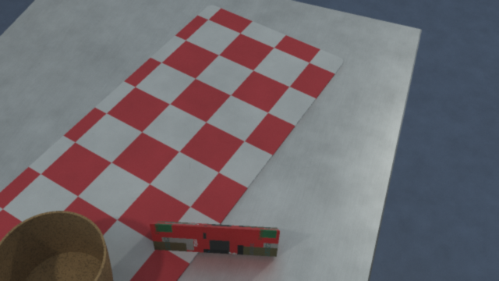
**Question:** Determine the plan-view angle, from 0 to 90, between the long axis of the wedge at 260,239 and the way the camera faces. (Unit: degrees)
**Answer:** 90

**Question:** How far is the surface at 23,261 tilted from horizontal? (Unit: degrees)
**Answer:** 86

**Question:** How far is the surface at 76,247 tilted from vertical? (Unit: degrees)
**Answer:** 6

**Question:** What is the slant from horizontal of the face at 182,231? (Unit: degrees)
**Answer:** 90

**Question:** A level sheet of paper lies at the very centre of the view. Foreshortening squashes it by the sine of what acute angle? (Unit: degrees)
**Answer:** 50

